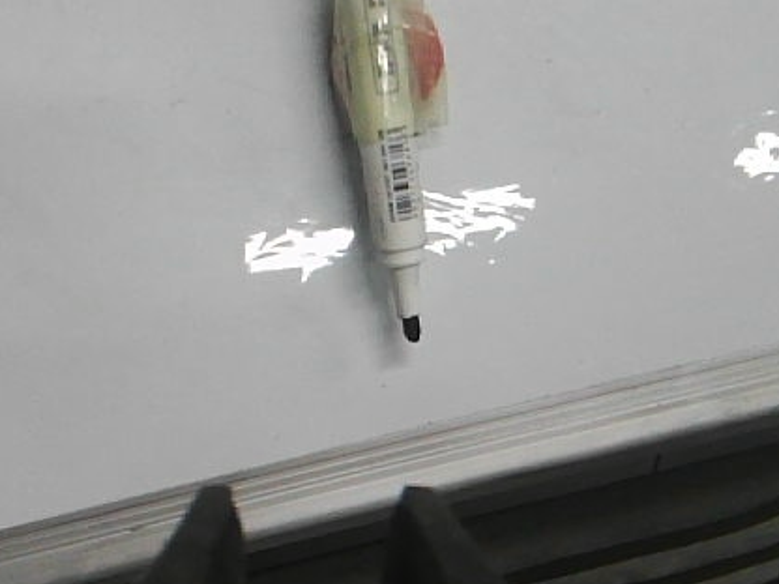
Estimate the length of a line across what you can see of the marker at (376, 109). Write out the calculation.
Actual size: about 1.6 cm
Opposite edges: (349, 112), (412, 107)
Size in pixels = sqrt((412 - 349)^2 + (112 - 107)^2) = 63 px
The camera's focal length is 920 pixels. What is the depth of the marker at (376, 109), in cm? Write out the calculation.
Distance = focal length * actual size / size in pixels = 920 * 1.6 / 63 = 23.4 cm
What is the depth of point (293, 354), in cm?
26.1
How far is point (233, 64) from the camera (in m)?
0.251
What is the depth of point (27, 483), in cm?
25.7
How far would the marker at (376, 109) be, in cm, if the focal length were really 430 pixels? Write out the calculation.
Distance = focal length * actual size / size in pixels = 430 * 1.6 / 63 = 10.9 cm
